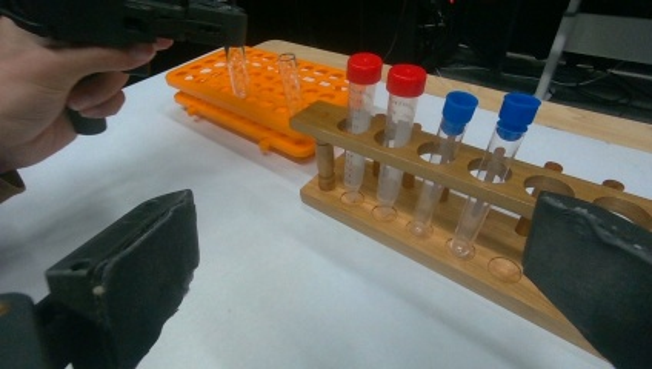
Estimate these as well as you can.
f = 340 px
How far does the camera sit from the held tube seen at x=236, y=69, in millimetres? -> 261 mm.
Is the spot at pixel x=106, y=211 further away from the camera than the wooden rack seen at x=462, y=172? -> Yep.
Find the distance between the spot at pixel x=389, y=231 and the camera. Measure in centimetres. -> 24.7 cm.
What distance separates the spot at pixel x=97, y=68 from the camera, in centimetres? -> 21.1 cm.
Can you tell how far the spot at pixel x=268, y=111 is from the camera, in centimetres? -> 32.8 cm.
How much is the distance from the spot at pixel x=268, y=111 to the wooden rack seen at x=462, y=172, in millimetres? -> 206 mm.
